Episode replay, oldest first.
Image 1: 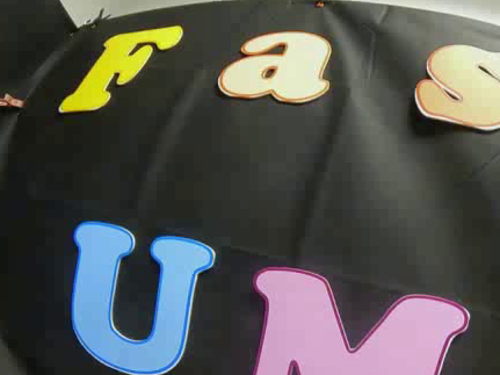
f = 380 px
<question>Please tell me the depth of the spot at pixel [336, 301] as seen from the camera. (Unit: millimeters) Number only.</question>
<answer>566</answer>
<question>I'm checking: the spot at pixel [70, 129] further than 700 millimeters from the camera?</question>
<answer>Yes</answer>
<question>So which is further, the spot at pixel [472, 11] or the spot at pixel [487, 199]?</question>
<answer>spot at pixel [472, 11]</answer>
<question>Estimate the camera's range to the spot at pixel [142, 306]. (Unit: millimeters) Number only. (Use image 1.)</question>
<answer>690</answer>
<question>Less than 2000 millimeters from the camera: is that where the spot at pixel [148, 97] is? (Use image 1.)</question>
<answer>Yes</answer>
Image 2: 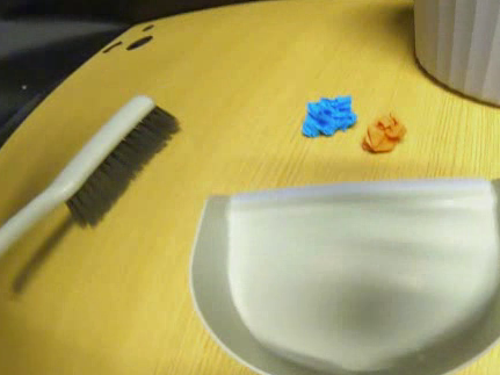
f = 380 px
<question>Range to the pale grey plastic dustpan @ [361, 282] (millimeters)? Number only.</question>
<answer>212</answer>
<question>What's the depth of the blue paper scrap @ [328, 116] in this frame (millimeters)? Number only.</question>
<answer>318</answer>
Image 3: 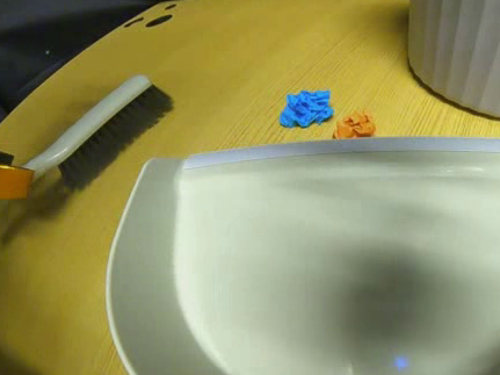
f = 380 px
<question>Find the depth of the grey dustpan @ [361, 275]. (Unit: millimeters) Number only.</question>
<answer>150</answer>
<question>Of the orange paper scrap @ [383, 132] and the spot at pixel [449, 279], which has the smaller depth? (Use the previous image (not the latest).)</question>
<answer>spot at pixel [449, 279]</answer>
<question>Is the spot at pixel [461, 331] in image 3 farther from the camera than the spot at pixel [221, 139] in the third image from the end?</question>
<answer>No</answer>
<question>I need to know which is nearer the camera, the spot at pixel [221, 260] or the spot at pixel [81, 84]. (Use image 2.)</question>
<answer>spot at pixel [221, 260]</answer>
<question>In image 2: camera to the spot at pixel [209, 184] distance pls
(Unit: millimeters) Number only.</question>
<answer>323</answer>
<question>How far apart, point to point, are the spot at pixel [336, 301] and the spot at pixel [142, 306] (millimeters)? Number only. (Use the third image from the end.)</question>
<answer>387</answer>
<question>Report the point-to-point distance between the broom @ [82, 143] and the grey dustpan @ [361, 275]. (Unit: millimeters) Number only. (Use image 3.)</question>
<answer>310</answer>
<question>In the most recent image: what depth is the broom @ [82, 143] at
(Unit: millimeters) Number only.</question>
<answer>347</answer>
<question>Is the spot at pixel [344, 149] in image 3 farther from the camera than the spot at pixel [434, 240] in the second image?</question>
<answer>No</answer>
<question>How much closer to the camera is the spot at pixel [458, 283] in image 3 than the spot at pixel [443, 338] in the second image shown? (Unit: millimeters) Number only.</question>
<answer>39</answer>
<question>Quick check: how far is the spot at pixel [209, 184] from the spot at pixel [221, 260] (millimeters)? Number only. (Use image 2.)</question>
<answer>100</answer>
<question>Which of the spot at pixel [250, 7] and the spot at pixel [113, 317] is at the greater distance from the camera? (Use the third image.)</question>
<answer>spot at pixel [250, 7]</answer>
